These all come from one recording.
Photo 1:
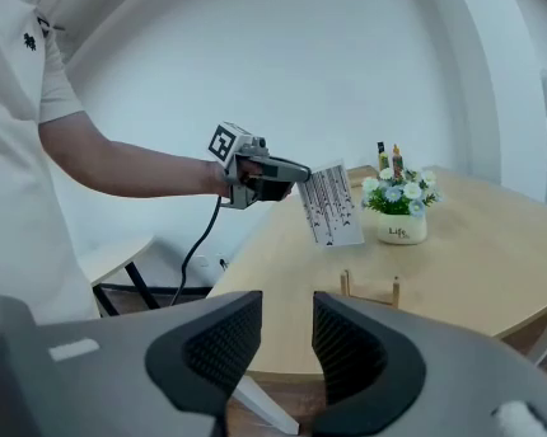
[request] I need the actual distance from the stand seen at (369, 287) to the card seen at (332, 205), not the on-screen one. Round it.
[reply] As the crow flies, the stand seen at (369, 287) to the card seen at (332, 205) is 7 inches.
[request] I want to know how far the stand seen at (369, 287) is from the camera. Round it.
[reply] The picture puts the stand seen at (369, 287) at a depth of 13 inches.
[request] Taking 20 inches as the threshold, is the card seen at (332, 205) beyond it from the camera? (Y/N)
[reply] N.
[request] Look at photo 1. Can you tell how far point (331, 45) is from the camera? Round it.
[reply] Along the camera's viewing axis, point (331, 45) is 30 inches out.
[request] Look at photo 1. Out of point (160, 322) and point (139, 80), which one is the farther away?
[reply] Ranking point (160, 322) and point (139, 80) by depth, the farther comes out as point (139, 80).
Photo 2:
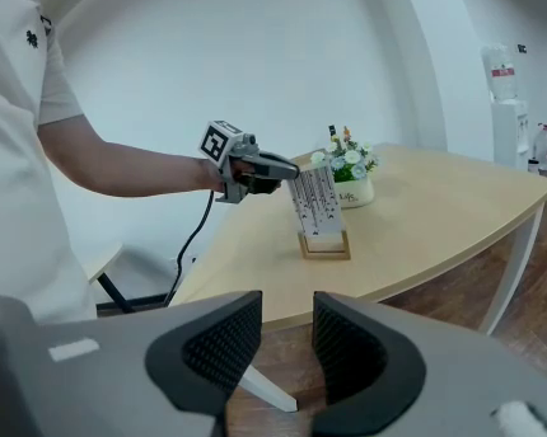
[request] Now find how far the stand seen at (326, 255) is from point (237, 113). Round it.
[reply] The straight-line distance between point (237, 113) and the stand seen at (326, 255) is 39 inches.
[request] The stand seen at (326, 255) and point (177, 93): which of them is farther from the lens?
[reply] Of the stand seen at (326, 255) and point (177, 93), the camera is farther from point (177, 93).
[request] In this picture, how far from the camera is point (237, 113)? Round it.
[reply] The camera is separated from point (237, 113) by 40 inches.
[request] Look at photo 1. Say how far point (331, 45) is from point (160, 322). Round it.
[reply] A straight line from point (331, 45) to point (160, 322) would be 49 inches long.
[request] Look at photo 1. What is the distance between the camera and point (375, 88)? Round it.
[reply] From where the picture was taken, point (375, 88) is about 32 inches away.
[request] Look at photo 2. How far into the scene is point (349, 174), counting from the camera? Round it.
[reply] From where the picture was taken, point (349, 174) is about 18 inches away.
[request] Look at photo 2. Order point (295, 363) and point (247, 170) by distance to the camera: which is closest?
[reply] For point (295, 363) versus point (247, 170), closer to the camera is point (247, 170).
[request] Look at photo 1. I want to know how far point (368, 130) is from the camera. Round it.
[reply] The camera's distance to point (368, 130) comes out to 36 inches.
